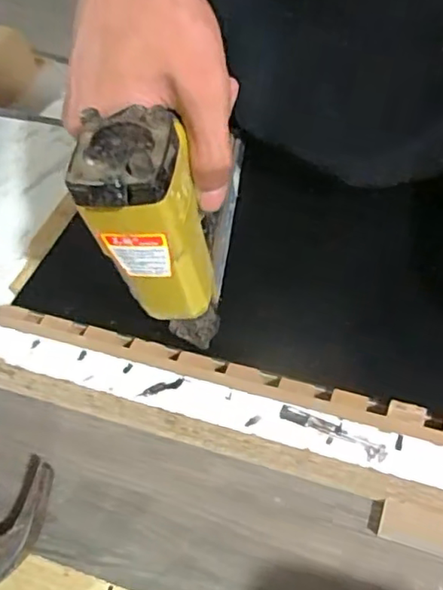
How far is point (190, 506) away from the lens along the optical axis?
0.32m

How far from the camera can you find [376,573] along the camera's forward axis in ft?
0.95

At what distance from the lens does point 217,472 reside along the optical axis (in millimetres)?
333

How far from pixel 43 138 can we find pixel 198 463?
1.136 ft

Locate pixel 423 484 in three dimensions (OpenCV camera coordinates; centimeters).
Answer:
(10.4, 9.8, 27.3)

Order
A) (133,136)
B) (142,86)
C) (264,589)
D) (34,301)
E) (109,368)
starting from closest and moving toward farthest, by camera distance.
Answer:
(133,136) → (142,86) → (264,589) → (109,368) → (34,301)

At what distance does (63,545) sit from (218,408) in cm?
12.0

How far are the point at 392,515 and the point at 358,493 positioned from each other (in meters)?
0.02

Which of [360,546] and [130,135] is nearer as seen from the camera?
[130,135]

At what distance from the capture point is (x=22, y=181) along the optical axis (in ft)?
1.67

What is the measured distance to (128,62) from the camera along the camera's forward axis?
10.01 inches

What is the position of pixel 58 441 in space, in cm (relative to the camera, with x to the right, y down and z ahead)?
(-10.3, 9.5, 36.2)

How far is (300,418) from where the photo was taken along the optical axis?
0.995 feet

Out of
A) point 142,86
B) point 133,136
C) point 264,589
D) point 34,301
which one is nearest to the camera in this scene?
point 133,136

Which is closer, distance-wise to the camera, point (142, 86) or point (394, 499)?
point (142, 86)

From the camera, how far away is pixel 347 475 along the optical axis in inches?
11.78

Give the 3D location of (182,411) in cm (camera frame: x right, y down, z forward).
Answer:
(-2.1, 6.7, 31.4)

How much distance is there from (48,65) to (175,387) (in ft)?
6.06

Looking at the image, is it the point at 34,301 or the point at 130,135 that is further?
the point at 34,301

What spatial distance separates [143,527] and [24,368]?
0.12 m

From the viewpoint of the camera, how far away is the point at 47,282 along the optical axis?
405mm

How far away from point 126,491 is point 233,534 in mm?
69

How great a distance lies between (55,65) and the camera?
1932 millimetres
